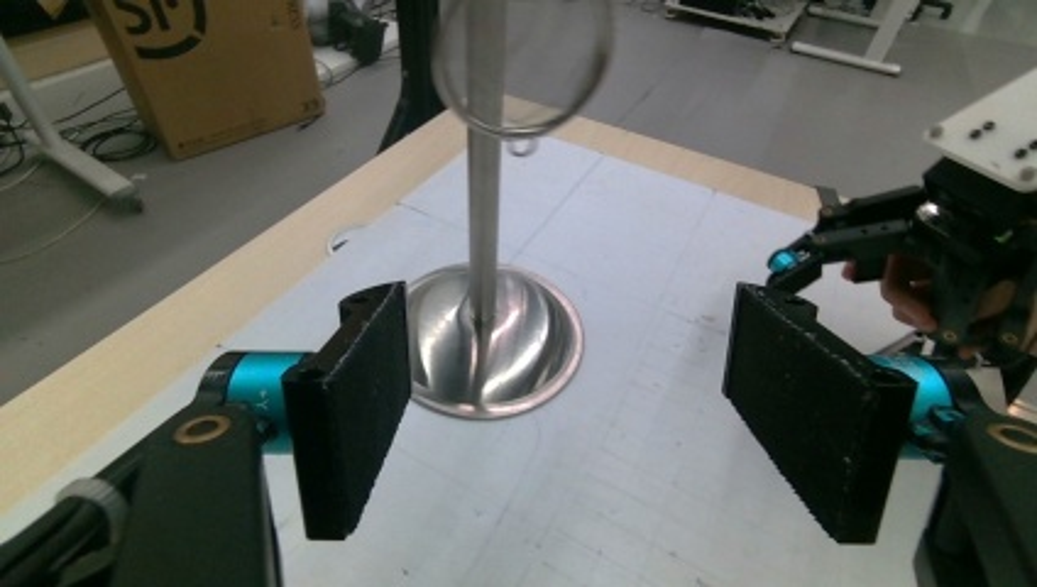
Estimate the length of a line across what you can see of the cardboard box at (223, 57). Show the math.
Physical span: about 53.2 cm
Edges: (125, 82), (308, 36)
Apparent span = sqrt((308 - 125)^2 + (82 - 36)^2) = 189 px
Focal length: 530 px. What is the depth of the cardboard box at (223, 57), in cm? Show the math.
Depth = focal length * physical span / apparent span = 530 * 53.2 / 189 = 149.2 cm
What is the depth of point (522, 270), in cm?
44.0
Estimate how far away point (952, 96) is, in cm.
243.4
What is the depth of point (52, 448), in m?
0.307
